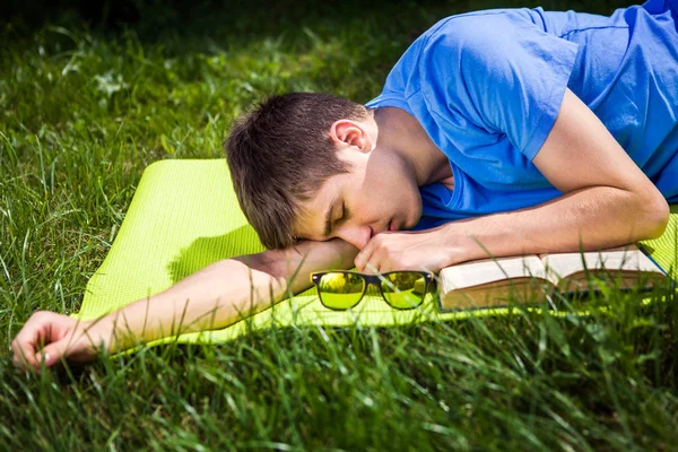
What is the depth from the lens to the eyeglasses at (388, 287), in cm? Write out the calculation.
Edge pixels: (312, 283), (432, 283)
Real span parallel to the image plane ≈ 38.1 cm
Span in the image = 432 − 312 = 120 px
Focal length ≈ 760 px
Depth = focal length × real span / span in the image = 760 × 38.1 / 120 = 241.3 cm
